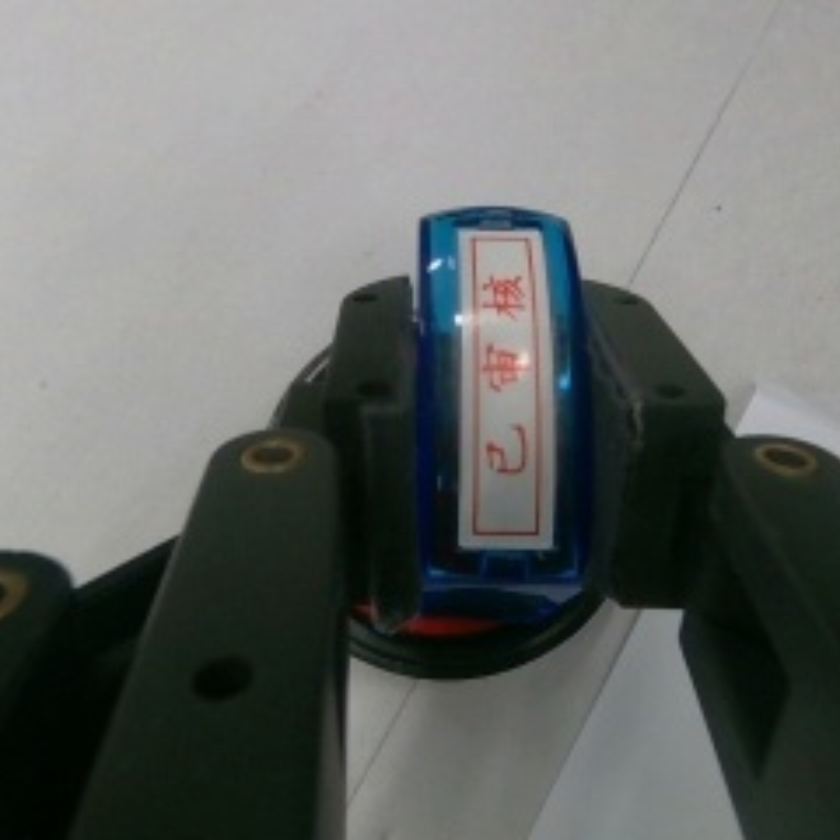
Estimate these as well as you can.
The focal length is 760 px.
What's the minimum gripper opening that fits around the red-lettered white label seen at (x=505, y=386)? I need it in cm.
1.1 cm.
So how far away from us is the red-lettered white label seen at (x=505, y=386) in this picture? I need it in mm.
98 mm.
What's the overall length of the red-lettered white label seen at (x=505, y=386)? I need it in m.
0.043 m.
